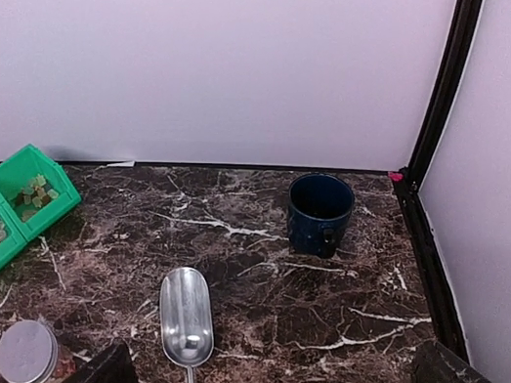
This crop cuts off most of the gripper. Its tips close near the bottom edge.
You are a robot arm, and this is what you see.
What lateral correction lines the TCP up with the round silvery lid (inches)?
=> 11.0 in to the left.
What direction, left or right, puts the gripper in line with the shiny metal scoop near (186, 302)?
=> Left.
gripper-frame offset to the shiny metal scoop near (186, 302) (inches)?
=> 4.0 in to the left / 7.0 in down / 8.3 in forward.
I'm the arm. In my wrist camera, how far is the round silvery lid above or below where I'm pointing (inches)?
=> 7.4 in down.
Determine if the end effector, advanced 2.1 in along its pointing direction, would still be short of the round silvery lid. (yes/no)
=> Yes.
